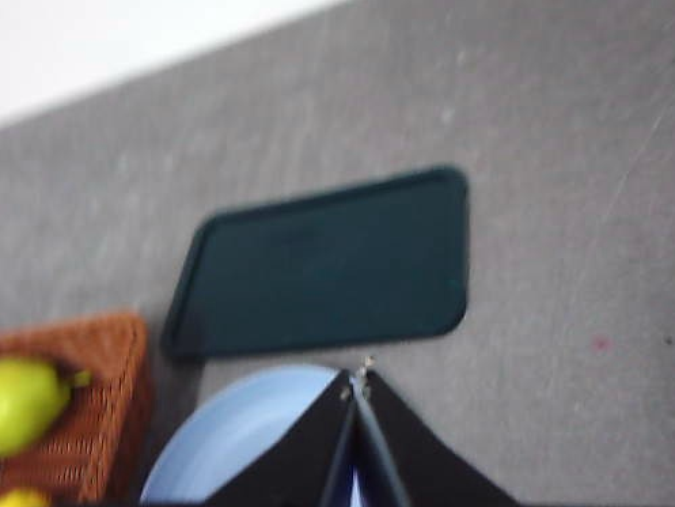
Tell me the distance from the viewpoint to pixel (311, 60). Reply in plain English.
The z-distance from the camera to pixel (311, 60) is 71.0 cm.
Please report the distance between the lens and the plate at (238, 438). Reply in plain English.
The depth of the plate at (238, 438) is 44.3 cm.
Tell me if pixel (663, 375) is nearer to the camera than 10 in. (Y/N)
N
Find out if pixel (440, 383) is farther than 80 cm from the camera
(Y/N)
N
